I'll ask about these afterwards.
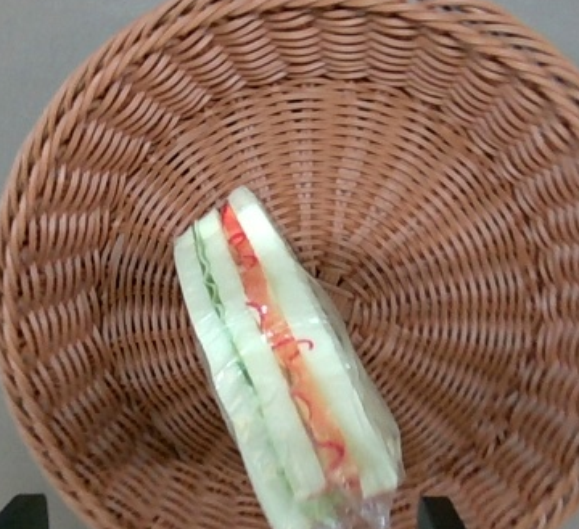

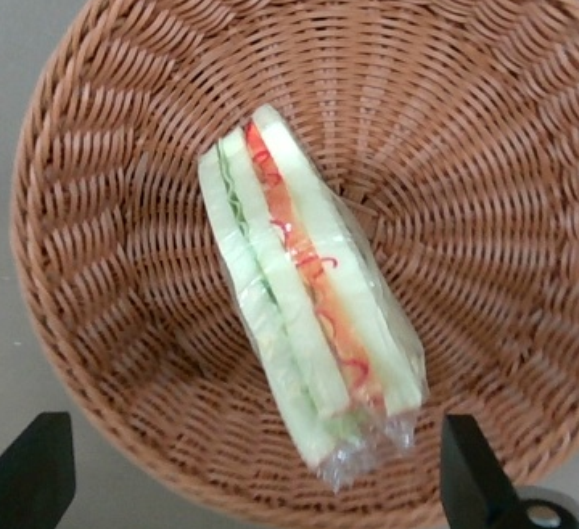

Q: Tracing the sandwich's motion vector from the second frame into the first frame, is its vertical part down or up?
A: down
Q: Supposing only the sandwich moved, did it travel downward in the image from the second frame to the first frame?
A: yes
